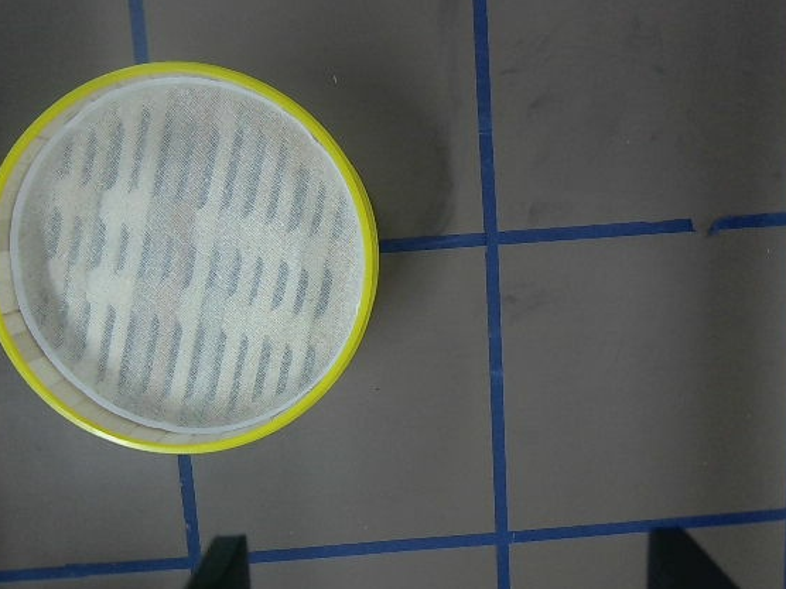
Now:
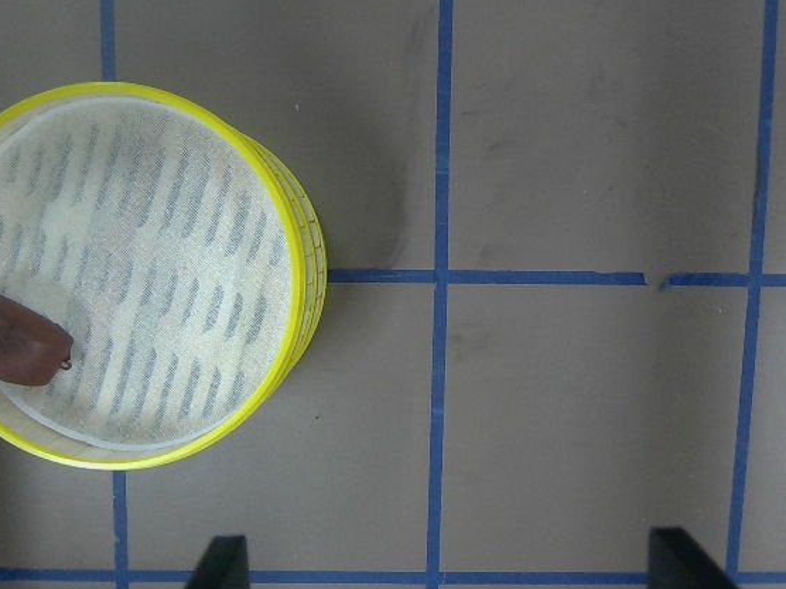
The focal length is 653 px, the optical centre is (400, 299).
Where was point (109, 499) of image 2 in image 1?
[177, 486]
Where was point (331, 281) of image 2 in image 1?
[382, 252]
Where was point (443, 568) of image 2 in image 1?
[512, 527]
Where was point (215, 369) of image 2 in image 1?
[285, 346]
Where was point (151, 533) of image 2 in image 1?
[221, 517]
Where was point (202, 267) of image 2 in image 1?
[265, 245]
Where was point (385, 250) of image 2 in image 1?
[433, 216]
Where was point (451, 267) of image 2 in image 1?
[500, 228]
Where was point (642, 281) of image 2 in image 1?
[690, 228]
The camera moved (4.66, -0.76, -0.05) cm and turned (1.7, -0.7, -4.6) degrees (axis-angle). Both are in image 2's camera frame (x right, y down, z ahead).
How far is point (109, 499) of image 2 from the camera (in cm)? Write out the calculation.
Same point in image 1: (177, 486)
Lens distortion: small
Without the rotation = (177, 486) rotated by (-1.7, 0.7, 4.6) degrees = (169, 488)
Parallax in x = 169 - 109 = 60 px
Pixels from centre = 169 - 400 = -231 px
Depth = (focal length * move right - pixels from centre * move ahead) / parallax = (653 * 4.66 - (-231) * (-0.05)) / 60 = (3042.98 - 11.55) / 60 = 3031.43 / 60 = 50.5 cm
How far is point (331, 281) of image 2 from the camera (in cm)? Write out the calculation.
Same point in image 1: (382, 252)
Lens distortion: small
Without the rotation = (382, 252) rotated by (-1.7, 0.7, 4.6) degrees = (393, 270)
Parallax in x = 393 - 331 = 62 px
Pixels from centre = 393 - 400 = -7 px
Depth = (focal length * move right - pixels from centre * move ahead) / parallax = (653 * 4.66 - (-7) * (-0.05)) / 62 = (3042.98 - 0.35) / 62 = 3042.63 / 62 = 49.1 cm
